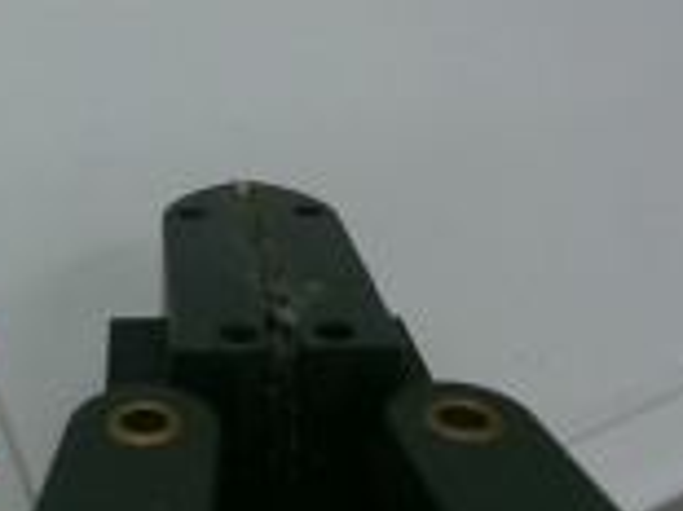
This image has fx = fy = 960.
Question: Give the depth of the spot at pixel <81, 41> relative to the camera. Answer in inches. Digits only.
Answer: 5.9

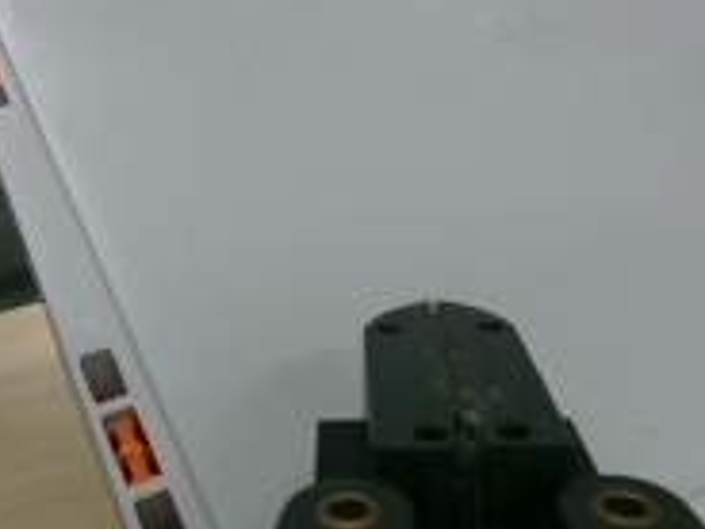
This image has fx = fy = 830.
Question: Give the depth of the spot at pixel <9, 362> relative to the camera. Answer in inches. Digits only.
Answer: 13.7

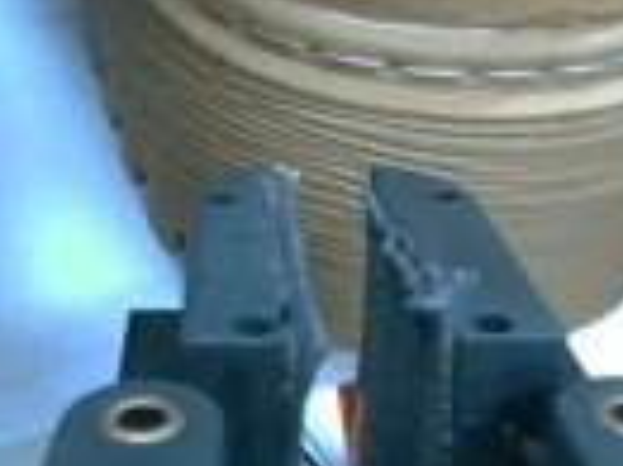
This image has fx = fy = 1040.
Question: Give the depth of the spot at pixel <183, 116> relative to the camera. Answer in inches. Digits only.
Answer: 5.8

